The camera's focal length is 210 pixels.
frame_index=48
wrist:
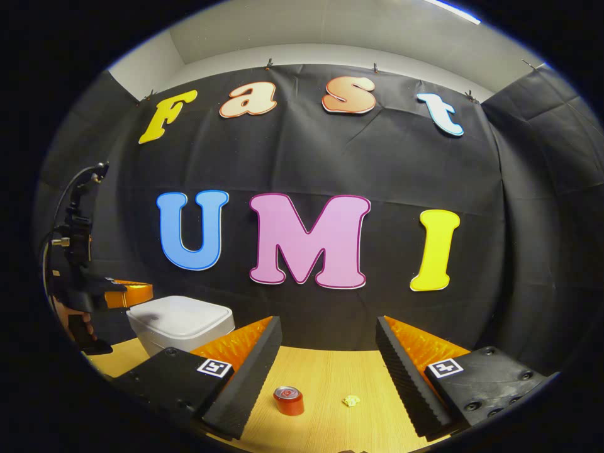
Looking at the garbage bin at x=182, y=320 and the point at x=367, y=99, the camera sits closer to the garbage bin at x=182, y=320.
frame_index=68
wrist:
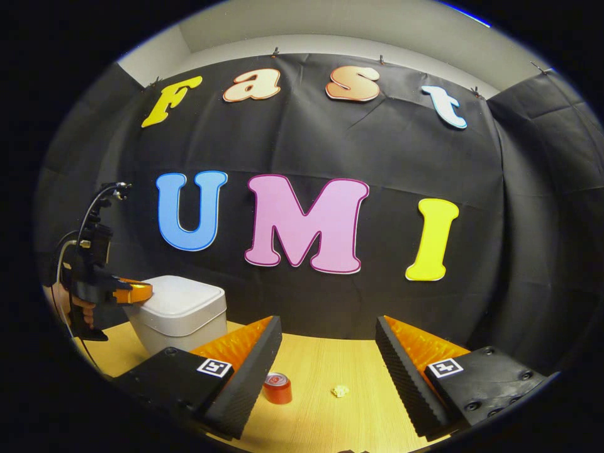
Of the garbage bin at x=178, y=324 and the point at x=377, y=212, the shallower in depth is the garbage bin at x=178, y=324.
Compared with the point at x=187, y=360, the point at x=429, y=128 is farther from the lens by 0.45 meters.
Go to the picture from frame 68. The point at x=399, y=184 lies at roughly 0.53 meters from the camera.
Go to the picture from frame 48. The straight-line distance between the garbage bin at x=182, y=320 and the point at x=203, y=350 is 0.32 meters.
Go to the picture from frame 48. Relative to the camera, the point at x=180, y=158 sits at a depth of 0.60 meters.
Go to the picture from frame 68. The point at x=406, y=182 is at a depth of 0.53 meters.
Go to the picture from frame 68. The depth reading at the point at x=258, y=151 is 0.57 meters.
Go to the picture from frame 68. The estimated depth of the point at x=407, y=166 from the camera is 0.53 meters.
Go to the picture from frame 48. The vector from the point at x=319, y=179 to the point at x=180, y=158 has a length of 0.52 meters.
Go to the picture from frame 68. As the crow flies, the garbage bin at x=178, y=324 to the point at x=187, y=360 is 0.28 meters.
